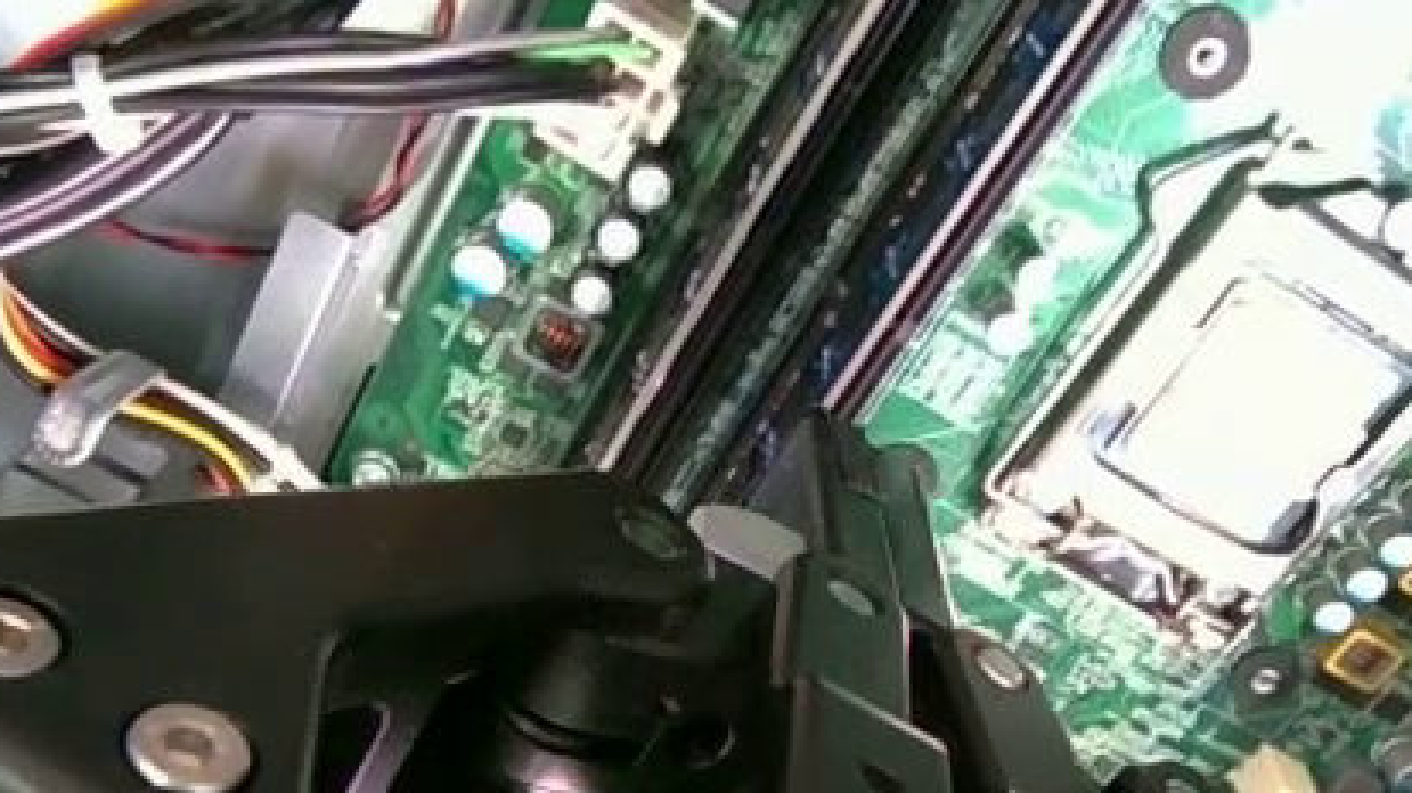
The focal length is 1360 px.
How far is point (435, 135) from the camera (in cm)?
20.0
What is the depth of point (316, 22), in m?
0.14
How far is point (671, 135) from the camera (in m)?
0.18
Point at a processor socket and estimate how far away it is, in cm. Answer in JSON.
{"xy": [1276, 353], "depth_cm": 19.8}
